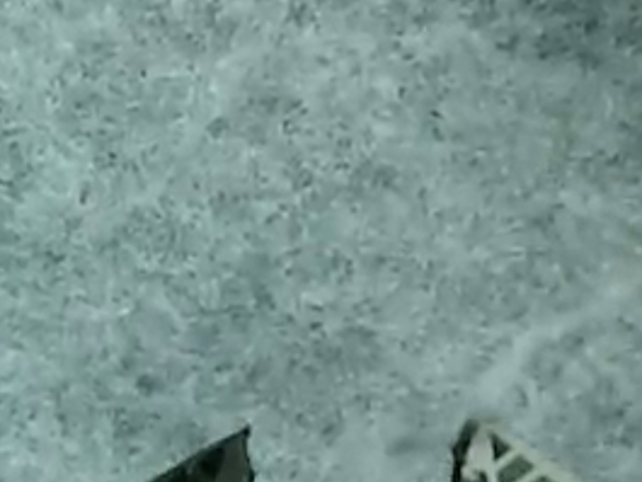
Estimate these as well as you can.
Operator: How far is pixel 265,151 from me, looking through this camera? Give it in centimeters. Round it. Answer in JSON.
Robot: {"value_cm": 15}
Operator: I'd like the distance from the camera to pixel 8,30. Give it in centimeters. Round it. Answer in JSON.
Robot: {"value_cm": 15}
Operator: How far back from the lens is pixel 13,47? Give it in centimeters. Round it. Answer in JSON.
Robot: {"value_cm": 15}
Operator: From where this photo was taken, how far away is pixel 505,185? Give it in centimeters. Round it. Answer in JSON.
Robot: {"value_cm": 14}
